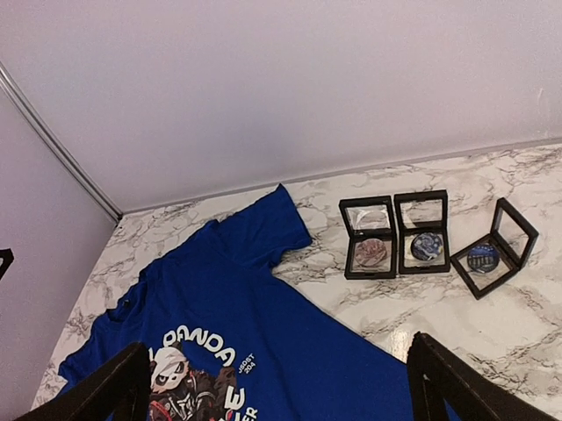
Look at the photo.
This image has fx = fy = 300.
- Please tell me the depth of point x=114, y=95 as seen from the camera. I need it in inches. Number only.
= 21.5
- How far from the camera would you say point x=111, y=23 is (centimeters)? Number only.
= 42.6
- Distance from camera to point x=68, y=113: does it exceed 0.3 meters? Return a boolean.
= True
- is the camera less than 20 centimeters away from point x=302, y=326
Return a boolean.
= False
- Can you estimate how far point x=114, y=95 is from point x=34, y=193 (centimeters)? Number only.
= 36.9
